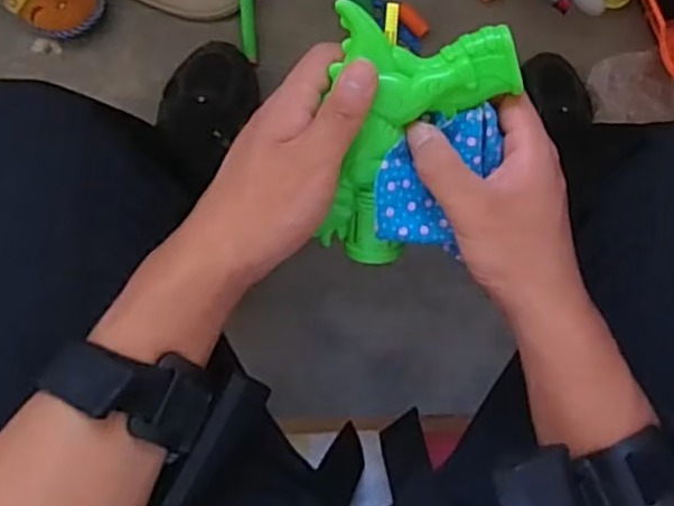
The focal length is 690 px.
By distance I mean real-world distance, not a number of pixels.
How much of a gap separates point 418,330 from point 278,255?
54.8cm

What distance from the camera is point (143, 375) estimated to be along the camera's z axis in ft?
1.070

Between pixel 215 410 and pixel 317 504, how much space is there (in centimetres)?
11.9

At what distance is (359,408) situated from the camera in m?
0.877

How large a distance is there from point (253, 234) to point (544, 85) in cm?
55.6

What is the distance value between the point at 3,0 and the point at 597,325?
2.435 feet

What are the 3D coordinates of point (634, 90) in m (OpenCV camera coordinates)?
(0.382, -0.207, 0.813)

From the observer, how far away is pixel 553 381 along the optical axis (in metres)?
0.336

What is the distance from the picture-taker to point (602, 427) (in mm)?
326

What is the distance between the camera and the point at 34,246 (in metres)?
0.438

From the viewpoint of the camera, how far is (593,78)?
2.588 feet

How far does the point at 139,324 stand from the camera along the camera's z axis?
32.7cm

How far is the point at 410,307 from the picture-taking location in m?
0.866

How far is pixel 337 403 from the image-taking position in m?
0.879

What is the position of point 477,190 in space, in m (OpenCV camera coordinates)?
(0.070, -0.031, 0.331)

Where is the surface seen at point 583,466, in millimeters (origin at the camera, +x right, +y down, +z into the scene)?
(118, 99, 329)
